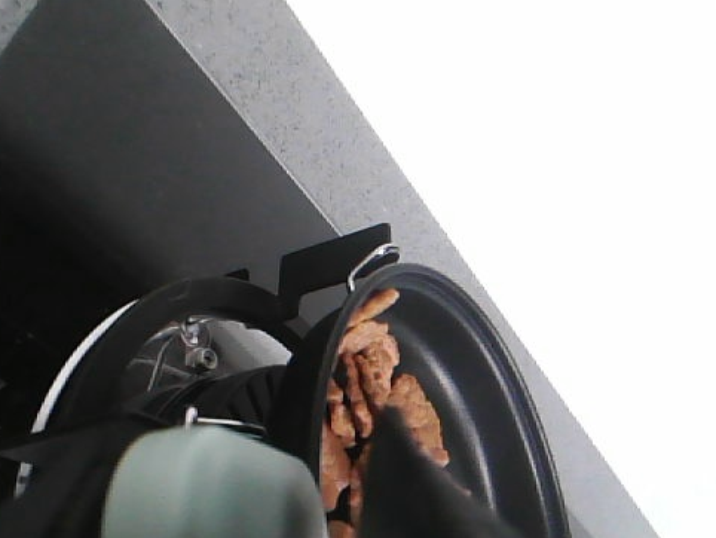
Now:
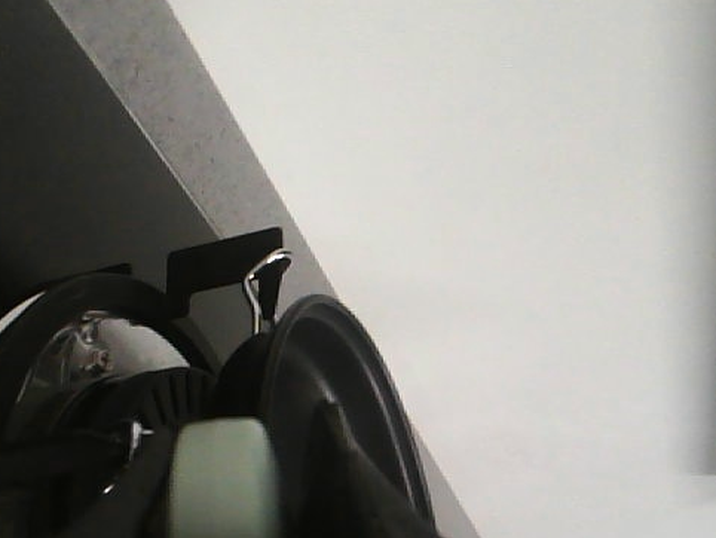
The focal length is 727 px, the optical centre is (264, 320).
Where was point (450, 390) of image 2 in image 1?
[637, 405]
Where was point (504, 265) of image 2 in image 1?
[688, 262]
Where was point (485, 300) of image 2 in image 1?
[668, 303]
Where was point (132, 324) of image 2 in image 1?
[245, 325]
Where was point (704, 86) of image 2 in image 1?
out of view
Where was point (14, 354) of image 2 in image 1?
[112, 351]
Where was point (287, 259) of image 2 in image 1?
[394, 254]
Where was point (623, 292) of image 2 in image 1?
out of view
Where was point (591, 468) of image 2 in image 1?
out of view
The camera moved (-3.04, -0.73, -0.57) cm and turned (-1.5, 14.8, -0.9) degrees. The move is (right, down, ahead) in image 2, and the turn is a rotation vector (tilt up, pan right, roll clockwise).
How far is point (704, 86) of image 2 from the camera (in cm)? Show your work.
In image 1: out of view, so can't triangulate
Depth by eye ≈ 38.7 cm
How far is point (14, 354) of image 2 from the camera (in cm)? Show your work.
In image 1: (112, 351)
Lens distortion: small
With the camera's turn undone = (112, 351) rotated by (1.5, -14.8, 0.9) degrees = (-100, 330)
Shift in x = -100 − 14 = -114 px
Pixels from centre = -100 − 264 = -364 px
Depth = (focal length × move right − pixels from centre × move ahead) ÷ shift = (727 × (-3.04) − (-364) × (-0.57)) ÷ (-114) = (-2210.08 − 207.48) ÷ (-114) = -2417.56 ÷ (-114) = 21.2 cm
